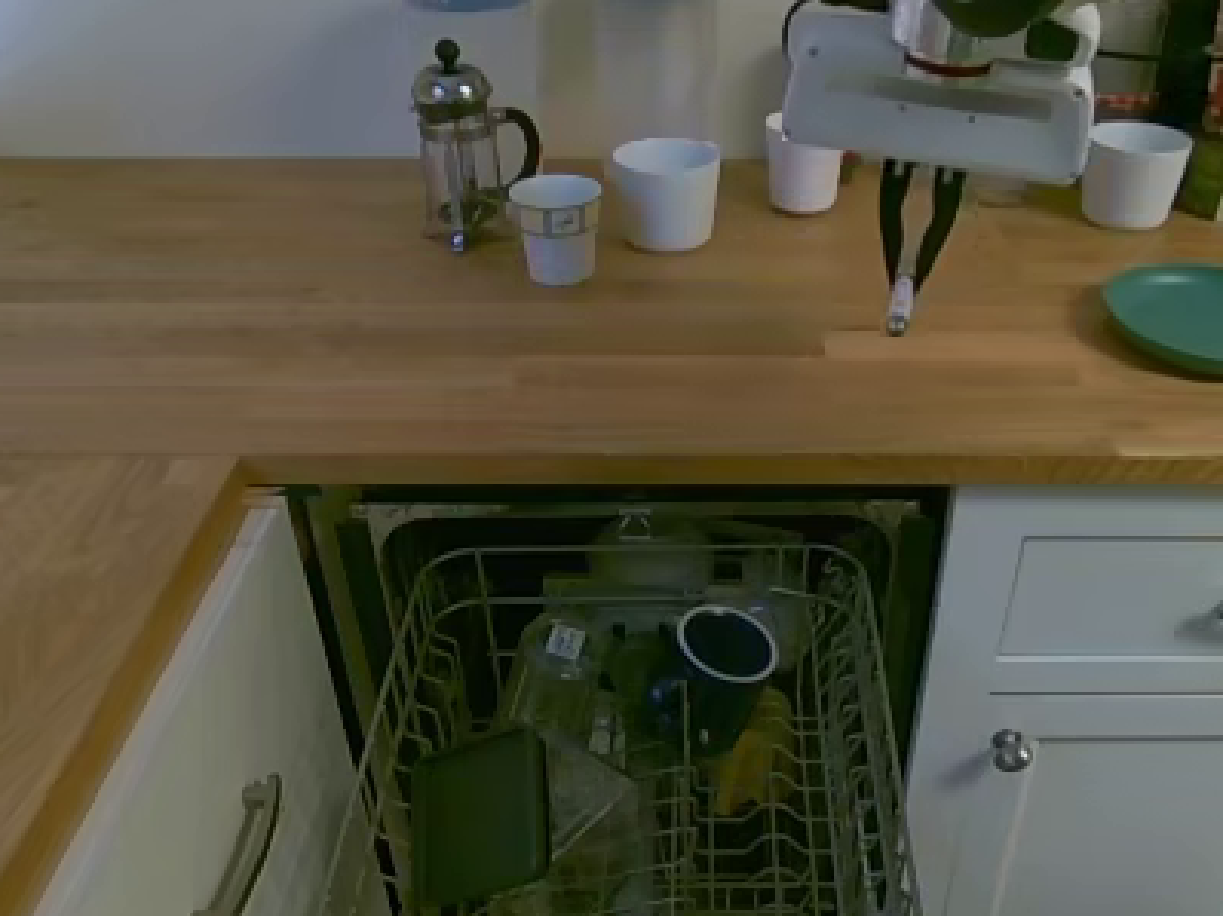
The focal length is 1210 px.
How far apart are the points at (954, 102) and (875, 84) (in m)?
0.052
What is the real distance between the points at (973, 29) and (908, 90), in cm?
16.3
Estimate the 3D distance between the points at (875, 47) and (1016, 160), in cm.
11.7
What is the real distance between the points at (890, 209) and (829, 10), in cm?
13.6
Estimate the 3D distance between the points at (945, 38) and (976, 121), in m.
0.068
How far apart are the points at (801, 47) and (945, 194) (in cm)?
13.7
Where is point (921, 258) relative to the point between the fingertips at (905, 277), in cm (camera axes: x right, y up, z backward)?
0.6, 0.7, 2.5
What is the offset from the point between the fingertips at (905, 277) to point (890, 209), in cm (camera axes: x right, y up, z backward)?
-1.9, 3.6, 4.4
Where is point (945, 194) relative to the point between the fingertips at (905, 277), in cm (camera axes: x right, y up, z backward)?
1.6, 4.1, 6.1
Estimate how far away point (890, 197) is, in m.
0.832
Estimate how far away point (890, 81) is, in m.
0.776
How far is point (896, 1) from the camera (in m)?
0.735
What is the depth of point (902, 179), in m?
0.821
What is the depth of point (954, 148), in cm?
79.1
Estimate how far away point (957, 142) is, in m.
0.788
